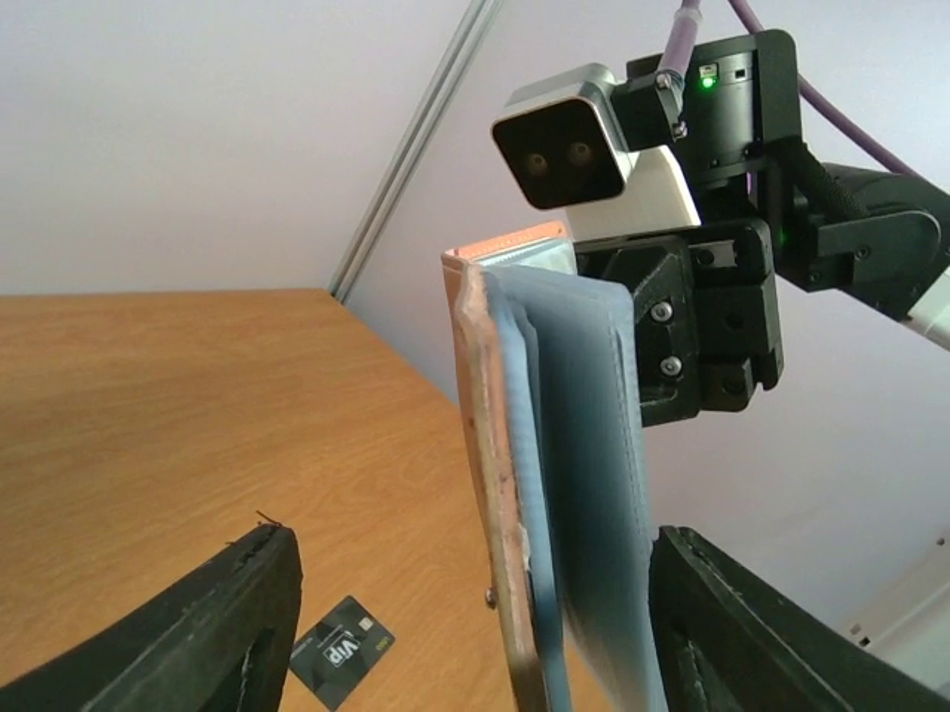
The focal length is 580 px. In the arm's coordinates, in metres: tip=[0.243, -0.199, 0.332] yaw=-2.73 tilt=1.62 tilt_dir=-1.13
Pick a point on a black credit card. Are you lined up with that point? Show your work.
Black credit card: pixel (342, 648)
Spot straight below the gripper: (474, 557)
Offset right in the image ~ 0.057 m (measured in the arm's xy plane; from this camera angle, the point appears left of the landing spot)
Offset up in the image ~ 0.243 m (measured in the arm's xy plane; from this camera angle, the point appears below the landing spot)
Image right, in the arm's axes = (cos(yaw), sin(yaw)) = (cos(-2.73), sin(-2.73)) = (-0.916, -0.400)
Image up, in the arm's axes = (-sin(yaw), cos(yaw)) = (0.400, -0.916)
Move = offset right * image right + offset up * image up = 0.057 * (-0.916, -0.400) + 0.243 * (0.400, -0.916) = (0.045, -0.245) m
New position = tip + move = (0.243, -0.199) + (0.045, -0.245) = (0.288, -0.444) m
Length of the move = sqrt(0.045**2 + (-0.245)**2) = 0.249 m
Lined up (within 0.02 m)? 0.249 >= 0.02, so no
